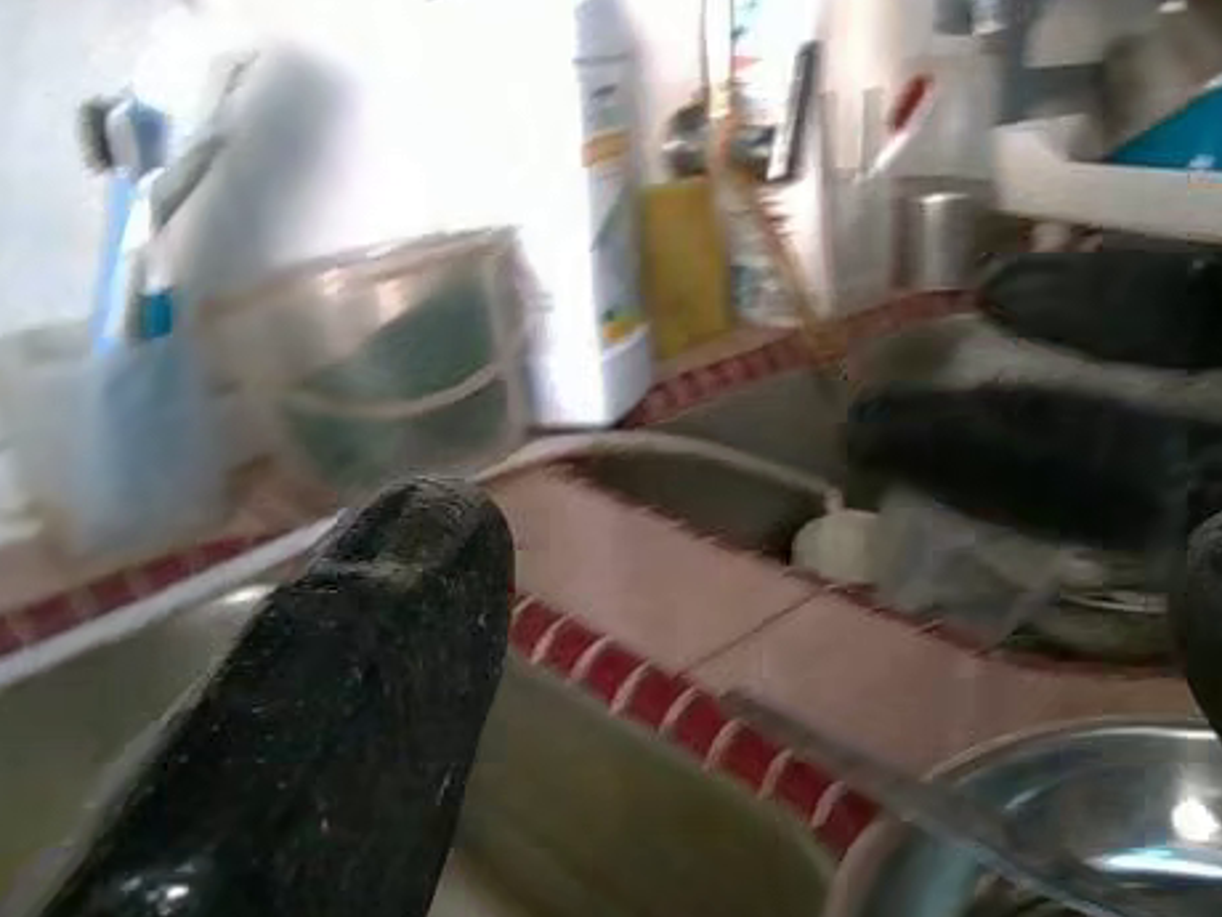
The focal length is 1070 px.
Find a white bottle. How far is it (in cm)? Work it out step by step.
Location: (545, 152)
Endpoints: (455, 165), (633, 151)
Size in the image = sqrt((633 - 455)**2 + (165 - 151)**2) = 179 px
Real size ~ 8.1 cm
Depth = focal length * real size / size in the image = 1070 * 8.1 / 179 = 48.4 cm
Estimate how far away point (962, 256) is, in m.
0.73
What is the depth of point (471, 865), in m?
0.41
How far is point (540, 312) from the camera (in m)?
0.48
